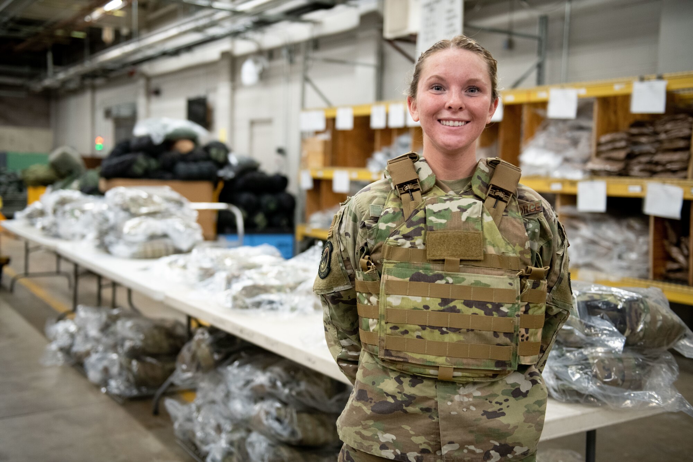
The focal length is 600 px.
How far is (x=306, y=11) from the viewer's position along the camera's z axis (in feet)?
25.6

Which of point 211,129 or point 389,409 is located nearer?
point 389,409

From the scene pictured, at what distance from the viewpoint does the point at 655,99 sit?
3.42 metres

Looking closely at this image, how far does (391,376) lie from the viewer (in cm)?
122

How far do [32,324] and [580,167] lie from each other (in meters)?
4.76

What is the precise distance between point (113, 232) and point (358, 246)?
3.11 m

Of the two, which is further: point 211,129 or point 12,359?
point 211,129

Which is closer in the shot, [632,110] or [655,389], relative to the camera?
[655,389]

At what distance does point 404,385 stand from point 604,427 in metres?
2.58

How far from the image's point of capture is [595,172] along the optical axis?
3865 mm

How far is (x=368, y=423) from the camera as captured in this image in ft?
4.00

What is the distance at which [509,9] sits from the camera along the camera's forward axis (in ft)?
19.0

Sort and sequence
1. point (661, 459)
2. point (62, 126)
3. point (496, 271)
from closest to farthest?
point (496, 271)
point (661, 459)
point (62, 126)

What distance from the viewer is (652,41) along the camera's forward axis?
4.63 meters

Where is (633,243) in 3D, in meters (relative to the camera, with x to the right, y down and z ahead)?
(1.82, 0.08, 3.80)

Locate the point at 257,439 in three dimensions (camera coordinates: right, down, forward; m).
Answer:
(-0.36, 0.83, 2.40)

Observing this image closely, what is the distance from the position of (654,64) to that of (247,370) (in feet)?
12.9

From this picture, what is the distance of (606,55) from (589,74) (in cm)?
20

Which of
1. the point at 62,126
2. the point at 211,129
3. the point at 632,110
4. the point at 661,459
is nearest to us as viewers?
the point at 661,459

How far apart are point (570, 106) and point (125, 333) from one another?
10.3 feet

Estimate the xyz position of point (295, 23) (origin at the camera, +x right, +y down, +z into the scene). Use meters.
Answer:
(-0.74, -3.04, 8.78)

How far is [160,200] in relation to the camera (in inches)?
157

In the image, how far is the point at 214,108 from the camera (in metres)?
11.0
